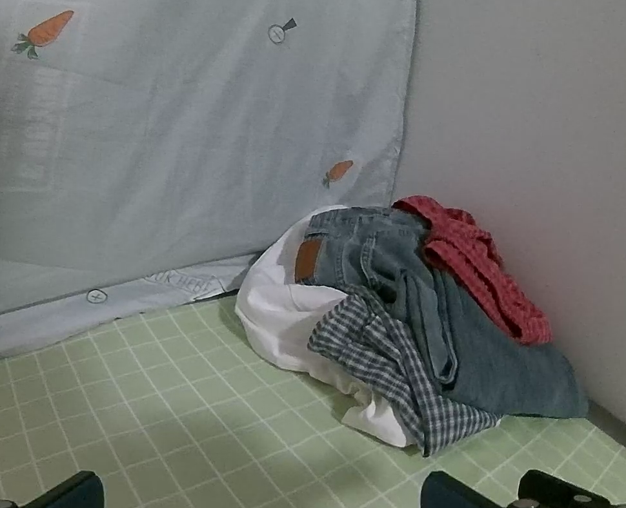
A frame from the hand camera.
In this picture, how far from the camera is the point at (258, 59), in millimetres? Approx. 588 mm.
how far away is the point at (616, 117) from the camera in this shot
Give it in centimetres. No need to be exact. Approx. 49 cm.
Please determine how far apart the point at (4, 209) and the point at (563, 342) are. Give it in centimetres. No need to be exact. Approx. 72 cm.
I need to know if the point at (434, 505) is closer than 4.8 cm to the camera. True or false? False.
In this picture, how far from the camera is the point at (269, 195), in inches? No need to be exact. Approx. 27 in.
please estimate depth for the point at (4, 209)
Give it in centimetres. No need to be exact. Approx. 44 cm.
